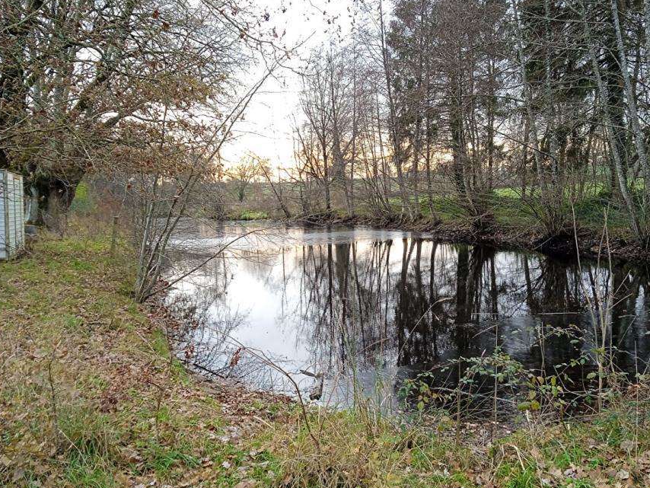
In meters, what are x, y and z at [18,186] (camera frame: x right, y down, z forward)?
(-8.23, -1.54, 12.39)

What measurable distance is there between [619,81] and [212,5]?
1468cm

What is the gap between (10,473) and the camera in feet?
10.2

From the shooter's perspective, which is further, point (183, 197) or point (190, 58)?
point (183, 197)

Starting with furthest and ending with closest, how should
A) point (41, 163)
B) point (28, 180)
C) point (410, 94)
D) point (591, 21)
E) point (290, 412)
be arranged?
point (410, 94)
point (28, 180)
point (591, 21)
point (41, 163)
point (290, 412)

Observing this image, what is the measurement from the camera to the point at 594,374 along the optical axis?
443cm

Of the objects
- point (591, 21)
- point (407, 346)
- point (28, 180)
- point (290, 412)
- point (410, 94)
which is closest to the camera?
point (290, 412)

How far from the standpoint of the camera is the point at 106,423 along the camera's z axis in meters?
3.78

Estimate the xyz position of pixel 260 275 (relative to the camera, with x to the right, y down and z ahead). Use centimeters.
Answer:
(-227, 113, 1609)

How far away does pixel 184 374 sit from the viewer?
670 centimetres

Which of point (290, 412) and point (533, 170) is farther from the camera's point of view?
point (533, 170)

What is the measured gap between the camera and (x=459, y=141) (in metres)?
20.3

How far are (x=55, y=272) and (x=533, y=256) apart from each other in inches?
614

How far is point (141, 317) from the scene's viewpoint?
29.4 feet

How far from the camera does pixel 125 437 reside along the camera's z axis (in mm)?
3833

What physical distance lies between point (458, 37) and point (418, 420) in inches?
685

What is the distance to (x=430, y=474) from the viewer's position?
3.44m

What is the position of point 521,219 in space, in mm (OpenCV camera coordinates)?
(8345, -1032, 18853)

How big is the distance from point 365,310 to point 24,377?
25.4ft

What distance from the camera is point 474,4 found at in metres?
17.9

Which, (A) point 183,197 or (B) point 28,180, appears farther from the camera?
(B) point 28,180

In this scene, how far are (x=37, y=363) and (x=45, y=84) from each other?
11.6ft

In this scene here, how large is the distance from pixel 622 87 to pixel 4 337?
1623cm
